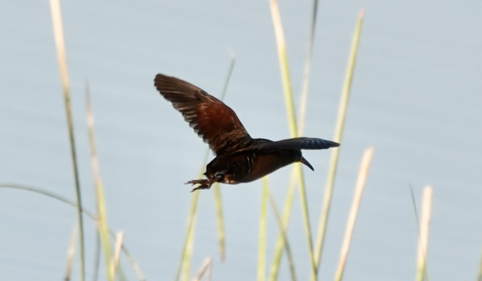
sensor-to-virginia rail at pixel [231, 137] distance:
1.2 m.
the grass stalk at pixel [337, 138] depth value:
1.3 m.
